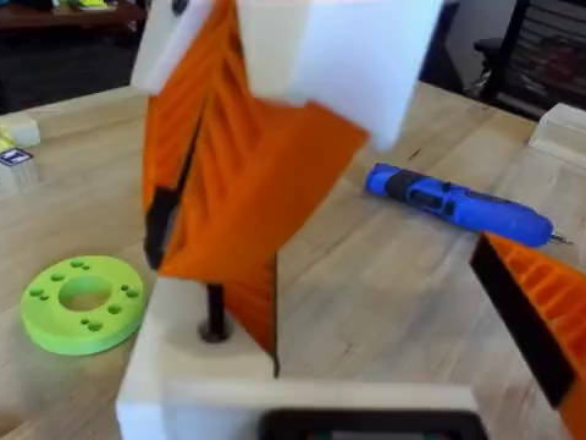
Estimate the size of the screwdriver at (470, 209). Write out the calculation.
Real size ≈ 25.1 cm
Opposite edges: (366, 178), (564, 237)
Apparent size = sqrt((564 - 366)^2 + (237 - 178)^2) = 207 px
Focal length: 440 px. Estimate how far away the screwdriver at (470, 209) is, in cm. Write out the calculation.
Depth = focal length * real size / apparent size = 440 * 25.1 / 207 = 53.4 cm
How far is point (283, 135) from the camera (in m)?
0.08
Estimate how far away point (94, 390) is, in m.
0.31
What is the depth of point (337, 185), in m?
0.57
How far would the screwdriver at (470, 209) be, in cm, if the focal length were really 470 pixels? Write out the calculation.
Depth = focal length * real size / apparent size = 470 * 25.1 / 207 = 57.0 cm
